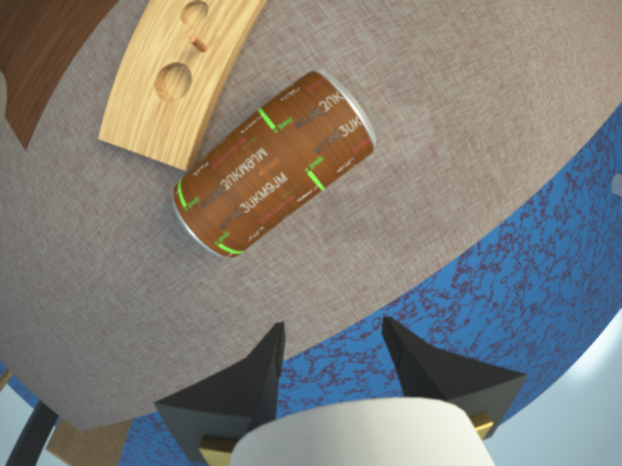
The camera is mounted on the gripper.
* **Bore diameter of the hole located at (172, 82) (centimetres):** 3 cm
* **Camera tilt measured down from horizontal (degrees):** 67 deg
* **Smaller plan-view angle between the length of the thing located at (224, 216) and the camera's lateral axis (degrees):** 37 deg
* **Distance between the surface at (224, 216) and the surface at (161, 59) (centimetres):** 13 cm
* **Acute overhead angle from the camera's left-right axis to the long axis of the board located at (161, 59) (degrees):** 66 deg
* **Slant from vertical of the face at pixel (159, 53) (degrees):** 90 deg
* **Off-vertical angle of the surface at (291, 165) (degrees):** 82 deg
